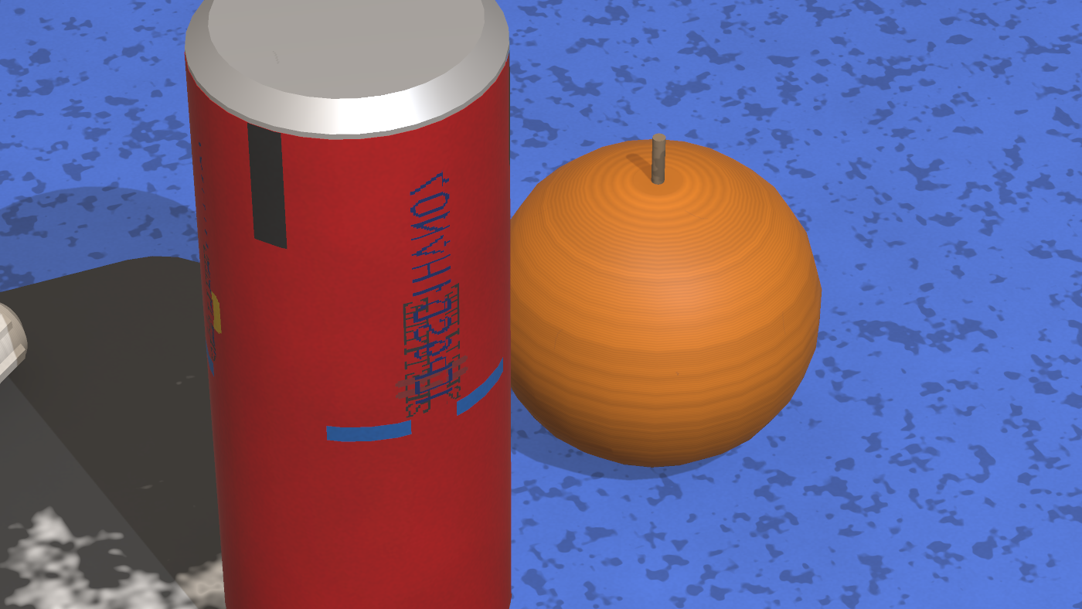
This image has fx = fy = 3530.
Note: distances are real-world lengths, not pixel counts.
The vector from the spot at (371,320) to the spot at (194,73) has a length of 50 mm.
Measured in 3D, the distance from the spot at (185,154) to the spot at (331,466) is 188 mm.
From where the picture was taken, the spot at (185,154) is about 773 mm away.
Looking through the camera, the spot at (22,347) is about 703 mm away.
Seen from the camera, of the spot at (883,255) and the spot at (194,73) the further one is the spot at (883,255).
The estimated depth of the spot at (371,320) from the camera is 580 mm.
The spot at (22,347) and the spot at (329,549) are 117 mm apart.
